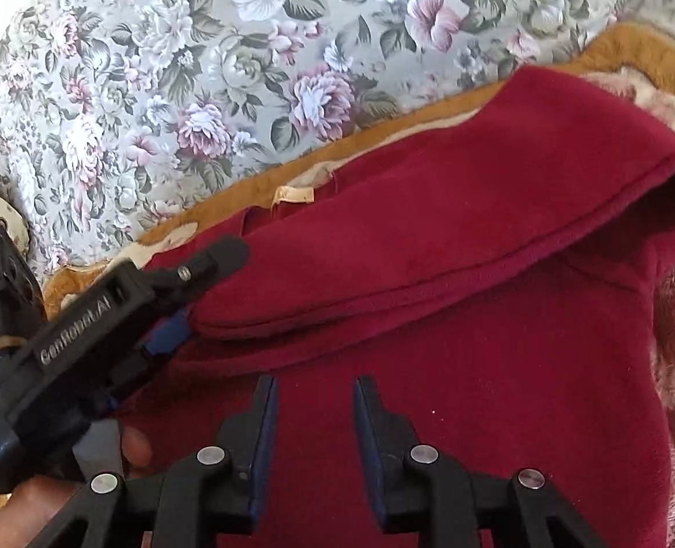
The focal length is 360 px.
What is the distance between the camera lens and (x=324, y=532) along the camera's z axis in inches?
4.61

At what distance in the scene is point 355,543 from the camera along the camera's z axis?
0.109 meters

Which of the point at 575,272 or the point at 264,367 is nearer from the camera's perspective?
the point at 575,272

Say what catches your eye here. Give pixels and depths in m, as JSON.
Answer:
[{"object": "dark red fleece garment", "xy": [480, 378], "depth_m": 0.130}]

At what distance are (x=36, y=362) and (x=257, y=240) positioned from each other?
149 millimetres

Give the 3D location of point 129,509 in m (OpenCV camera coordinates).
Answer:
(-0.045, 0.052, 0.056)

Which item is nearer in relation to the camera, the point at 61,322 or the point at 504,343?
the point at 61,322

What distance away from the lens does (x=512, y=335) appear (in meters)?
0.134

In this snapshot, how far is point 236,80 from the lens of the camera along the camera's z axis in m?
0.364

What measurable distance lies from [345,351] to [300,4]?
1.224 feet

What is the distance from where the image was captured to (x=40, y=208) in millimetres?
513

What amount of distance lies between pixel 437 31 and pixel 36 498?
18.57 inches

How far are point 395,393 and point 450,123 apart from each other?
251 mm

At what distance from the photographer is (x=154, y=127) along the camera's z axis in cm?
41.1

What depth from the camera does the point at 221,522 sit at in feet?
0.199

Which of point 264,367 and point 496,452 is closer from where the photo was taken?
point 496,452

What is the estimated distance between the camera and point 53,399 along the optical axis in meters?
0.091

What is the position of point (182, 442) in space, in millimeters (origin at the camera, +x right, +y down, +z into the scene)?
(-88, 96, 173)
